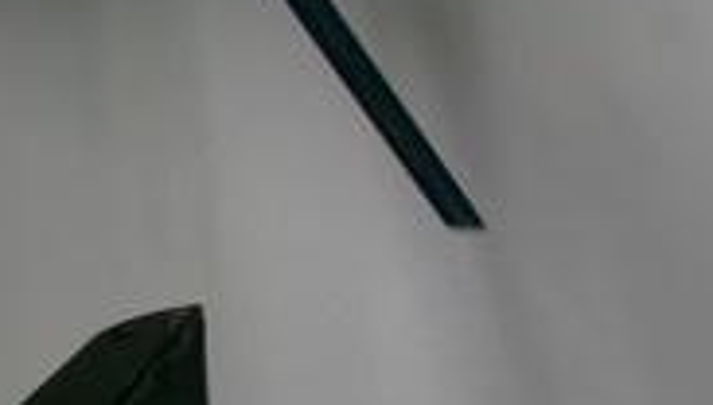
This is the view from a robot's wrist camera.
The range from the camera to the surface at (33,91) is 29.7 centimeters.
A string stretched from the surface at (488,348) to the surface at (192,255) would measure 9.4 centimeters.
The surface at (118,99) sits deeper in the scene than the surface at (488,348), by 5.5 centimeters.
